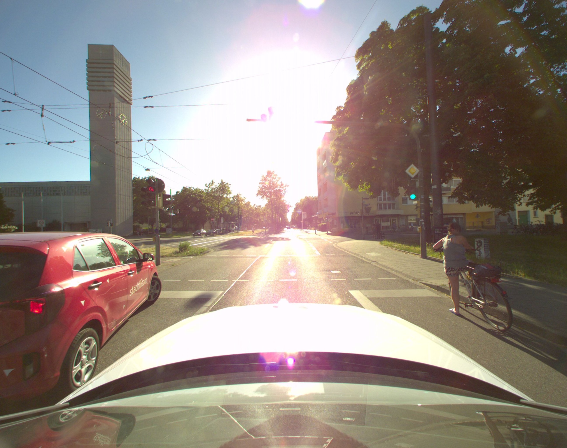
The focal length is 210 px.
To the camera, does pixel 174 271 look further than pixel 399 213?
No

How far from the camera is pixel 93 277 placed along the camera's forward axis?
2.19 m

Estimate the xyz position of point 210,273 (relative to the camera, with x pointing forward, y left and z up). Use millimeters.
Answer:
(6979, 2529, -1641)

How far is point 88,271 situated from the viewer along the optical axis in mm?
2195

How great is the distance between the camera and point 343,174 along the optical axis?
1381 centimetres

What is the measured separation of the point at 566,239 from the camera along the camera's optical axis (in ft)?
38.0

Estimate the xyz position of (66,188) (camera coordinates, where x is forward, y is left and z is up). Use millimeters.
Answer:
(56979, 59301, 8948)

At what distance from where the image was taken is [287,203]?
7462 cm

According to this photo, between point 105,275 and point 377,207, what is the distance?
41400 mm

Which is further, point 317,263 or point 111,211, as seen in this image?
point 111,211

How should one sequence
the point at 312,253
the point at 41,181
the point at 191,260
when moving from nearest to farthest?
1. the point at 191,260
2. the point at 312,253
3. the point at 41,181

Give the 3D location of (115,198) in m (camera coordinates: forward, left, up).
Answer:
(44.03, 35.63, 5.00)

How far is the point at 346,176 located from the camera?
14513 mm

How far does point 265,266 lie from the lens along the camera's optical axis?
8.02m

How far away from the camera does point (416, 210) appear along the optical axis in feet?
47.6

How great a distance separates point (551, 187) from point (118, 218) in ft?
196

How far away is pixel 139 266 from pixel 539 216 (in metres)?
58.5

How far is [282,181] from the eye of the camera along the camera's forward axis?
5139 centimetres

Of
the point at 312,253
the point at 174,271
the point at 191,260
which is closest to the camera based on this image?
the point at 174,271

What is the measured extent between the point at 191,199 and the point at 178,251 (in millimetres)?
57011

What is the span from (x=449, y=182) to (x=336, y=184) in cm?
2176

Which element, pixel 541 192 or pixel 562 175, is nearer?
pixel 562 175

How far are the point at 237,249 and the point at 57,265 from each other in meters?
12.6
